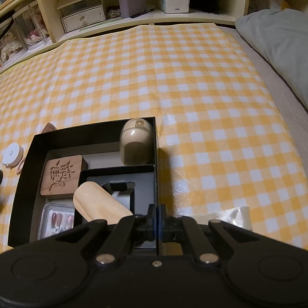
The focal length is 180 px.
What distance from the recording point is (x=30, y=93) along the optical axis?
1.373ft

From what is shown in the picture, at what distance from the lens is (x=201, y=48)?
44.6 cm

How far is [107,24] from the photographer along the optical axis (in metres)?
0.53

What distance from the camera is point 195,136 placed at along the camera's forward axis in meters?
0.31

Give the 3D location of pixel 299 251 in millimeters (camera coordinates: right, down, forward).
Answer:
(58, 38, 45)

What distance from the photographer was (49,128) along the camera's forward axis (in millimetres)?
324

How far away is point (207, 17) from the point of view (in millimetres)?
519

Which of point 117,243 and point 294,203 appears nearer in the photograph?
point 117,243

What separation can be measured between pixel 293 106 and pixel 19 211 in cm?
61.7

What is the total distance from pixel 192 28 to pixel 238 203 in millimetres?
569

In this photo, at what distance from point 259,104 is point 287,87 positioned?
167mm

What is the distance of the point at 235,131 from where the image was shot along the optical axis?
315mm

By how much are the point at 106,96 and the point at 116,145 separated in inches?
5.70

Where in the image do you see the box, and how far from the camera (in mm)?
[23,190], 215 mm

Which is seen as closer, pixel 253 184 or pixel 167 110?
pixel 253 184

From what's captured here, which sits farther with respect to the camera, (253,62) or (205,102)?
(253,62)

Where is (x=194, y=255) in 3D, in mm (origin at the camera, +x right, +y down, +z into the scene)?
(14, 37, 56)

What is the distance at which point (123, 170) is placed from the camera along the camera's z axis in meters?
0.26
